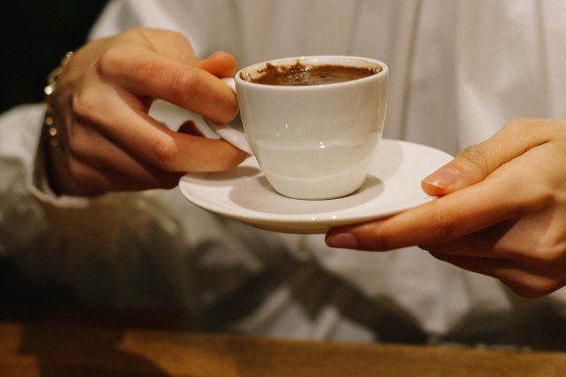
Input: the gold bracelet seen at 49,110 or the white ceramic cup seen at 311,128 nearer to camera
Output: white ceramic cup
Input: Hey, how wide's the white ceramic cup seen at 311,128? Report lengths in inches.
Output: 3
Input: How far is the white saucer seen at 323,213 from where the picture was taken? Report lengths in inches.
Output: 14
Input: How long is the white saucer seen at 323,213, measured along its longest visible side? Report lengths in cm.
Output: 11
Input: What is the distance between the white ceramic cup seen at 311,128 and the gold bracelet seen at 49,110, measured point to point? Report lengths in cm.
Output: 18
